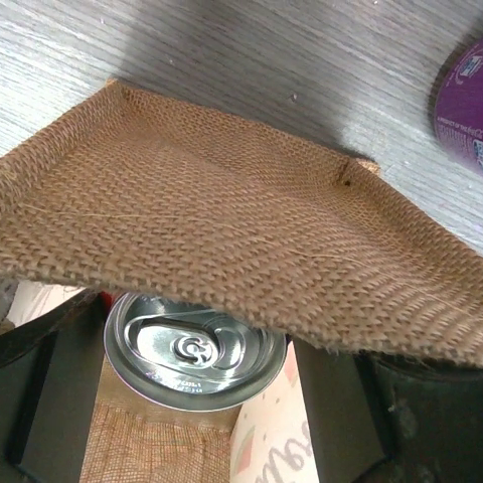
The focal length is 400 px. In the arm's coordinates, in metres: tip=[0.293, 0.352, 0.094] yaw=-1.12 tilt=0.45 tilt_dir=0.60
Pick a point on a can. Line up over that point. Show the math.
Can: pixel (191, 357)
Where the gripper would land: (199, 293)
Offset right in the image ≈ 0.001 m
Offset up in the image ≈ 0.003 m
Image right, in the arm's axes = (cos(yaw), sin(yaw)) = (cos(-1.12), sin(-1.12)) = (0.436, -0.900)
Image up, in the arm's axes = (-sin(yaw), cos(yaw)) = (0.900, 0.436)
Move = offset right × image right + offset up × image up = 0.001 × (0.436, -0.900) + 0.003 × (0.900, 0.436) = (0.003, 0.000) m
New position = tip + move = (0.293, 0.352) + (0.003, 0.000) = (0.296, 0.352) m
Length of the move = √(0.003² + 0.000²) = 0.003 m
Already lined up (within 0.02 m)? 0.003 < 0.02, so yes
